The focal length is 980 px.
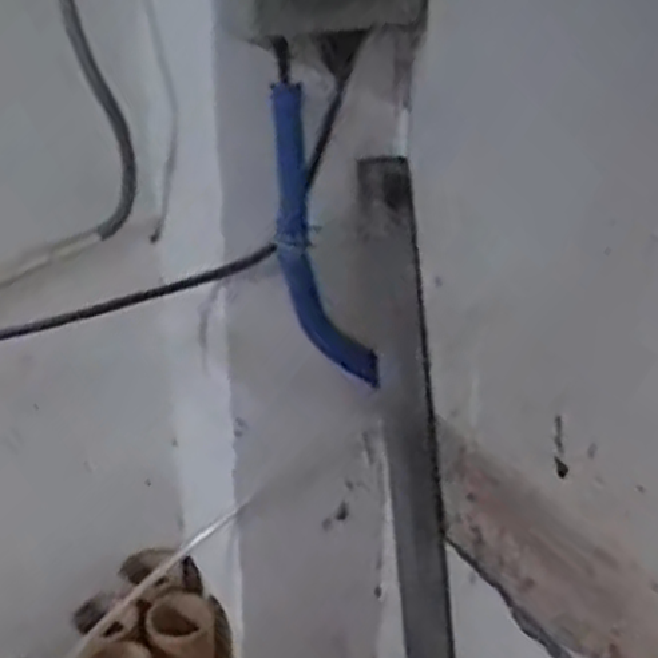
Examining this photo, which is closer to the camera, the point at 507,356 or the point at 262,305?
the point at 507,356

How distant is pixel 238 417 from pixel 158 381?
0.649ft

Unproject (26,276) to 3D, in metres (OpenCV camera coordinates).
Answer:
(-0.387, -0.067, 1.228)

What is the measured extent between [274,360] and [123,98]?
1.358ft

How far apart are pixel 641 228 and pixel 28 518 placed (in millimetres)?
946

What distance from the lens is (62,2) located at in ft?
3.513

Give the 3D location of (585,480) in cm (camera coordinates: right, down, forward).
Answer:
(23.5, 14.0, 92.8)

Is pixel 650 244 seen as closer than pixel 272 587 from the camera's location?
Yes

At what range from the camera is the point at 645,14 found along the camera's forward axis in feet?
2.067

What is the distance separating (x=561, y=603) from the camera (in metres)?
0.994

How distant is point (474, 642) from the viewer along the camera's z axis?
115.0 centimetres

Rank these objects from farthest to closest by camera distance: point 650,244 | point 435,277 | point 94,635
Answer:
point 94,635 → point 435,277 → point 650,244

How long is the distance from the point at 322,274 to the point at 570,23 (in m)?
0.451

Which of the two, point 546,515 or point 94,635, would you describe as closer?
point 546,515

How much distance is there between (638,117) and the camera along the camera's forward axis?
0.716 m

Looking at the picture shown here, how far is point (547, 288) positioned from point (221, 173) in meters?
0.376

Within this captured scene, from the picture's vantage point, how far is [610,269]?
88.4 centimetres

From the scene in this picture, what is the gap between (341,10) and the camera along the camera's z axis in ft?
3.402

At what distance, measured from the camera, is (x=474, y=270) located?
3.463 feet

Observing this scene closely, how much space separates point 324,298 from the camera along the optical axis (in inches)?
44.63

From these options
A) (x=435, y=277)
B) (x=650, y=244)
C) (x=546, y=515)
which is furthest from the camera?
(x=435, y=277)

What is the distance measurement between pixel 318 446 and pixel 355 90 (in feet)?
1.414

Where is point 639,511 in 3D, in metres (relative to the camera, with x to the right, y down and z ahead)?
(0.267, 0.157, 0.872)
